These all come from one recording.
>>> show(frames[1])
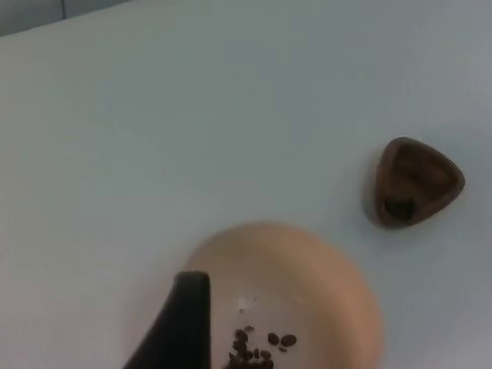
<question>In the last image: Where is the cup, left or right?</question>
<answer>right</answer>
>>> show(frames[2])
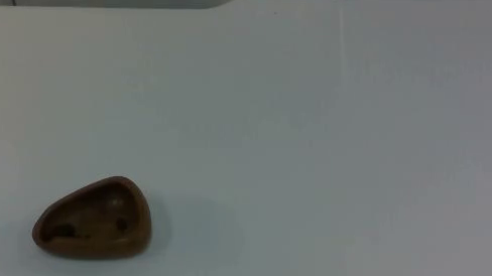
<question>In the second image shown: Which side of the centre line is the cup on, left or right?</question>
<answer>left</answer>
